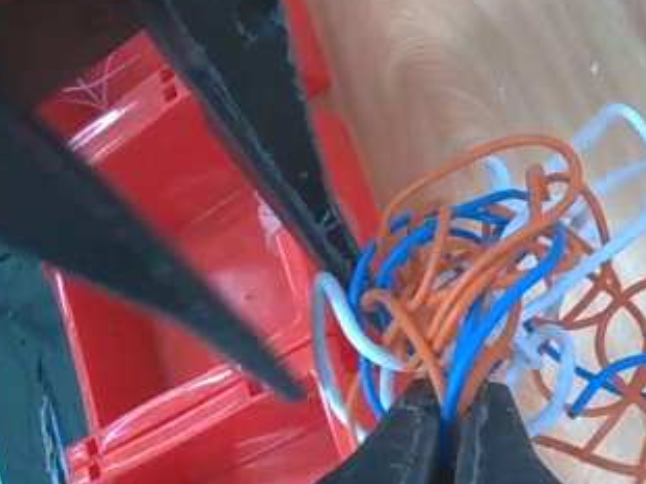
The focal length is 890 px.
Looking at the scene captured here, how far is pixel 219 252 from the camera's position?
17.14 inches

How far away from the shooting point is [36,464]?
505 mm

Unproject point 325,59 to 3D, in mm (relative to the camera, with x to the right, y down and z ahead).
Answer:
(3, -83, 421)

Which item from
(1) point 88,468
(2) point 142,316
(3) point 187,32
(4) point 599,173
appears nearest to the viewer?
(3) point 187,32

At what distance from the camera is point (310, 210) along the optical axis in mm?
166

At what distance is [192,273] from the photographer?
0.163m

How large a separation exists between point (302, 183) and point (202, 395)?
0.187 metres

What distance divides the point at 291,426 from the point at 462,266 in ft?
0.776

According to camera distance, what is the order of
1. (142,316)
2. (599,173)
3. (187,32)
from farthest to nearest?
1. (142,316)
2. (599,173)
3. (187,32)

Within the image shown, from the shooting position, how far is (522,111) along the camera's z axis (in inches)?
13.93

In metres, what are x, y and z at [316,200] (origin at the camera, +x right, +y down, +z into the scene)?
(0.000, -0.007, 0.166)

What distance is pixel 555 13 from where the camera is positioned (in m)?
0.349

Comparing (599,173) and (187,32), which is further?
(599,173)

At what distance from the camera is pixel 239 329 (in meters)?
0.172

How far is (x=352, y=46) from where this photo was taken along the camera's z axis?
0.412 m

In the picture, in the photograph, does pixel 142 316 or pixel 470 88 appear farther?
pixel 142 316

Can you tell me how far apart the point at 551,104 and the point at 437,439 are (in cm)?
25.6

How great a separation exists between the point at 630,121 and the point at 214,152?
0.178 meters

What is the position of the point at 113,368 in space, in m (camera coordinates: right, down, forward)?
(-0.095, 0.060, 0.437)

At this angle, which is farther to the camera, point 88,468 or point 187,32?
point 88,468

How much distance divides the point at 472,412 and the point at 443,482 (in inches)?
0.78

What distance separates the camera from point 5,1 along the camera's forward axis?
0.144m

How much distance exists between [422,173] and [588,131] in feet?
0.251
